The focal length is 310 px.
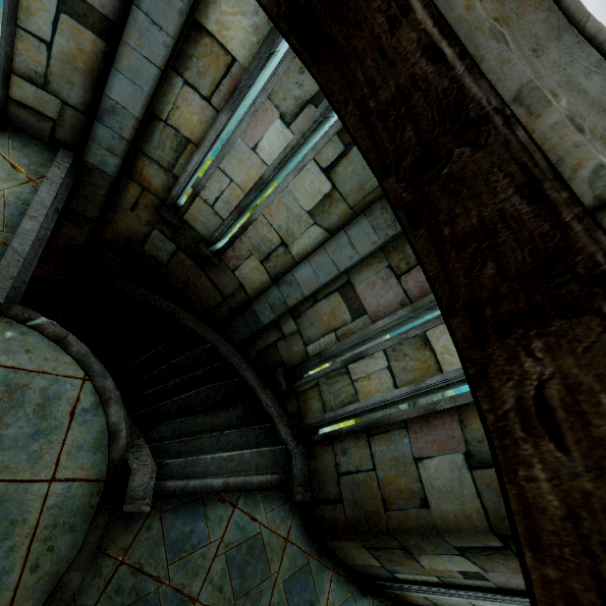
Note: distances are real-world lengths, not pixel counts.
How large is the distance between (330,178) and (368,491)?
4.09 meters

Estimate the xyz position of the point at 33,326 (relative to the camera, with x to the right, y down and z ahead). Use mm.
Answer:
(-2968, 259, 3451)

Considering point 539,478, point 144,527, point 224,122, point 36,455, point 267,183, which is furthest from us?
point 267,183

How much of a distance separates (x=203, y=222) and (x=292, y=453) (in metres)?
4.01

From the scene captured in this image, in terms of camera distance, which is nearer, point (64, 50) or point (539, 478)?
point (539, 478)

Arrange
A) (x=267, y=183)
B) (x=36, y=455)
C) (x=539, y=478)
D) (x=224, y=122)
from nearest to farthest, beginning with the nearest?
(x=539, y=478), (x=36, y=455), (x=224, y=122), (x=267, y=183)

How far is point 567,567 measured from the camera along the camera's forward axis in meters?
0.57

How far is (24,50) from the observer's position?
12.0ft

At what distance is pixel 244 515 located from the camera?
405cm

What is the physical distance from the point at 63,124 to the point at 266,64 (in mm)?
2954

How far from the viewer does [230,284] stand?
585cm

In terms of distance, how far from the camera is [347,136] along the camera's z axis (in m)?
3.92

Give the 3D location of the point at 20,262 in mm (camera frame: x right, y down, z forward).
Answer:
(-3253, -464, 3606)

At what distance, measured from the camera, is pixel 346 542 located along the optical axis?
4.17 metres

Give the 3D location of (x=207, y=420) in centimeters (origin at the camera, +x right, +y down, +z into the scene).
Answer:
(-144, 178, 472)

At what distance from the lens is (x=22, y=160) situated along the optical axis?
424cm

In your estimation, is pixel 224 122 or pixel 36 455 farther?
pixel 224 122

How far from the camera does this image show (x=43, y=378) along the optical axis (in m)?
3.32

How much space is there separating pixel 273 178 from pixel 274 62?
93661 mm

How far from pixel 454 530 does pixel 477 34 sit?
3.95 meters

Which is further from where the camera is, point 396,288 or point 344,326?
point 344,326

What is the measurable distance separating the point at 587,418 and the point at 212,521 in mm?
4276

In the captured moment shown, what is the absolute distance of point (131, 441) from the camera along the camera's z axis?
3729mm
